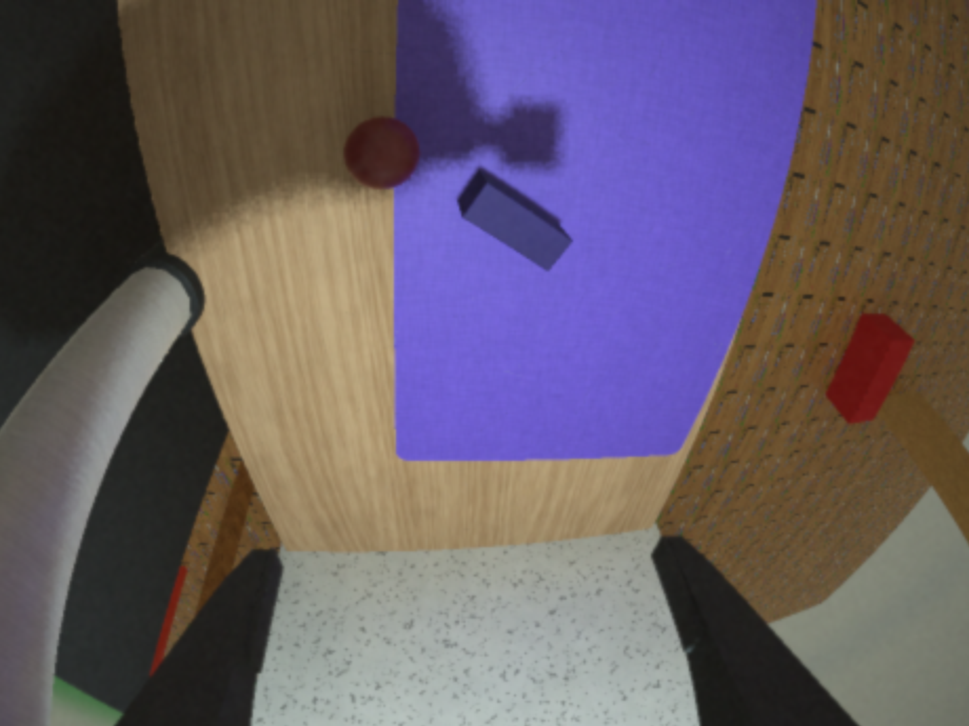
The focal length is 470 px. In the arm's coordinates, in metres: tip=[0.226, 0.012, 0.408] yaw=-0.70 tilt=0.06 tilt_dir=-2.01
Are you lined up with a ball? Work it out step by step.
Ball: at (382, 152)
Going straight down, the gripper lands at: (432, 189)
Error right in the picture ≈ -0.036 m
Error up in the picture ≈ 0.043 m
Picture right, in the arm's axes = (cos(yaw), sin(yaw)) = (cos(-0.70), sin(-0.70)) = (0.765, -0.644)
Picture up, in the arm's axes = (-sin(yaw), cos(yaw)) = (0.644, 0.765)
Move = error right × picture right + error up × picture up = -0.036 × (0.765, -0.644) + 0.043 × (0.644, 0.765) = (0.000, 0.056) m
Goal = tip + move = (0.226, 0.012) + (0.000, 0.056) = (0.226, 0.068) m
Distance to move = √(0.000² + 0.056²) = 0.056 m
Lined up (within 0.02 m)? 0.056 ≥ 0.02, so no
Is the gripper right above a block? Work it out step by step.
Block: at (512, 219)
Going straight down, the gripper lands at: (432, 189)
Error right in the picture ≈ 0.058 m
Error up in the picture ≈ -0.011 m
Picture right, in the arm's axes = (cos(yaw), sin(yaw)) = (cos(-0.70), sin(-0.70)) = (0.765, -0.644)
Picture up, in the arm's axes = (-sin(yaw), cos(yaw)) = (0.644, 0.765)
Move = error right × picture right + error up × picture up = 0.058 × (0.765, -0.644) + (-0.011) × (0.644, 0.765) = (0.037, -0.046) m
Goal = tip + move = (0.226, 0.012) + (0.037, -0.046) = (0.263, -0.034) m
Distance to move = √(0.037² + (-0.046)²) = 0.059 m
Lined up (within 0.02 m)? 0.059 ≥ 0.02, so no
